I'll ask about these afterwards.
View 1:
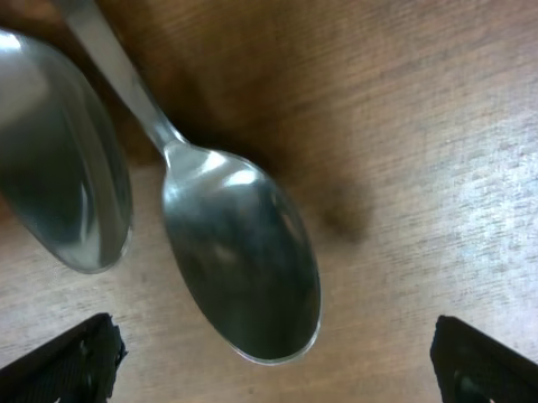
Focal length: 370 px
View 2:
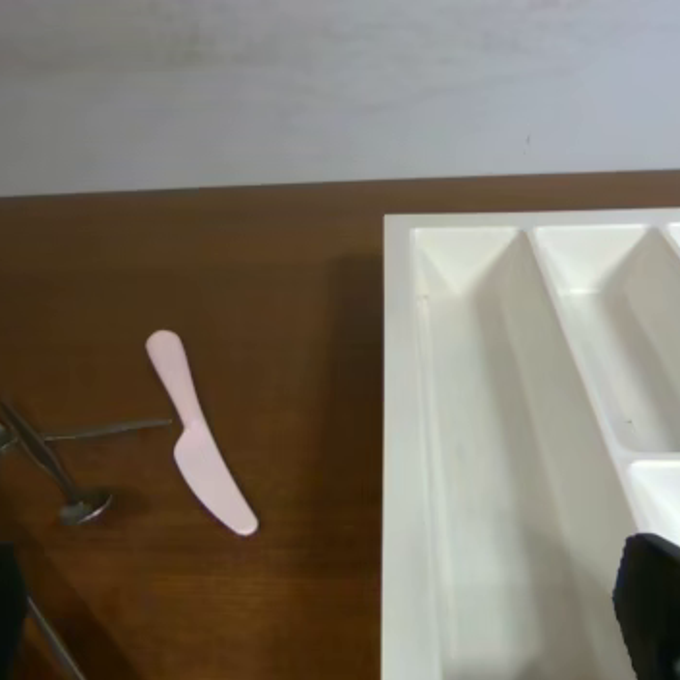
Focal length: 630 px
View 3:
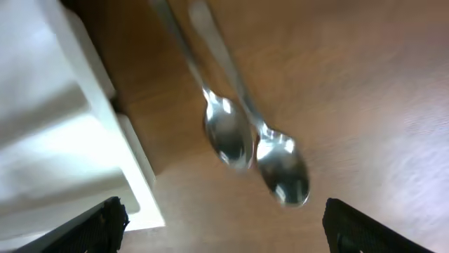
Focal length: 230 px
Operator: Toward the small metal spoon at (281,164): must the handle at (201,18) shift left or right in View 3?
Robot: right
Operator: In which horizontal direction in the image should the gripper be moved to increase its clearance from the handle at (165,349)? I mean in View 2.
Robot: right
